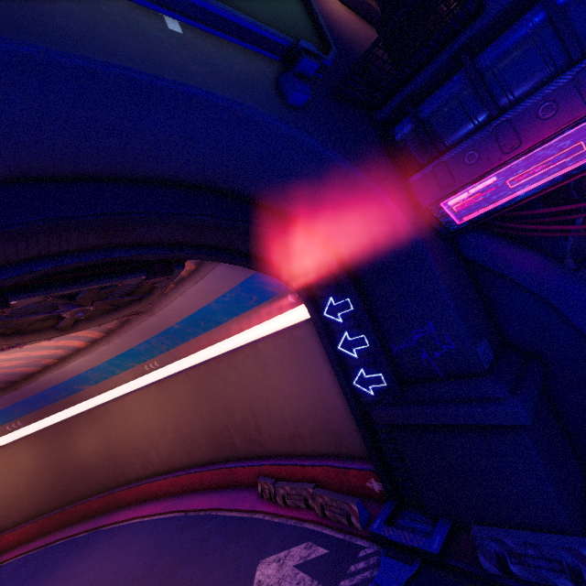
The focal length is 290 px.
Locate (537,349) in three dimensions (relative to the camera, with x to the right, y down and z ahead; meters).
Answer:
(7.48, 1.73, 8.98)

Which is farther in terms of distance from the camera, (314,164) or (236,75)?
(314,164)

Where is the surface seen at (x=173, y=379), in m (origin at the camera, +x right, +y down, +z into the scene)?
(-8.10, 5.86, 19.86)

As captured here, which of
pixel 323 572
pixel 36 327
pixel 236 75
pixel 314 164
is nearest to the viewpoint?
pixel 236 75

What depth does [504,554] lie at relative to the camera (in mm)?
7270

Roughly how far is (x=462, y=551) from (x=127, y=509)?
74.0 ft

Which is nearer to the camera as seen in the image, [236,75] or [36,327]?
[236,75]

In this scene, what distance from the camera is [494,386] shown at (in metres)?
7.58

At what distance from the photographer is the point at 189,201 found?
23.0 ft

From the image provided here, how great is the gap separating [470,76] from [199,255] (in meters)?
8.53

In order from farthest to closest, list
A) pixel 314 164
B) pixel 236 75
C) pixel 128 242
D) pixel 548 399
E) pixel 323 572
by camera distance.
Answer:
pixel 323 572 > pixel 548 399 > pixel 128 242 > pixel 314 164 > pixel 236 75

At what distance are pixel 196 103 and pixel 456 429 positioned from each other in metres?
10.1

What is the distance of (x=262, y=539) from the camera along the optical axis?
1243cm

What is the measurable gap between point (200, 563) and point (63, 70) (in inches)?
669

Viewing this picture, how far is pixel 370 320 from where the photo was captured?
9.78 m

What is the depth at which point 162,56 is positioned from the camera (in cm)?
452

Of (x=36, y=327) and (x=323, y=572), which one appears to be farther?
(x=36, y=327)

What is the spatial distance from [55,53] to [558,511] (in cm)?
1281

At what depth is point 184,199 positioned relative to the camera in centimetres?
694

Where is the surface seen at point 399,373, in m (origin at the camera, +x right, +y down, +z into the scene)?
(3.54, 2.66, 9.73)

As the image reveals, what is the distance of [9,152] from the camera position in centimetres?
446

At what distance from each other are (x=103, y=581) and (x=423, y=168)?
883 inches

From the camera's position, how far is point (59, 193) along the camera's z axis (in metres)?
5.37
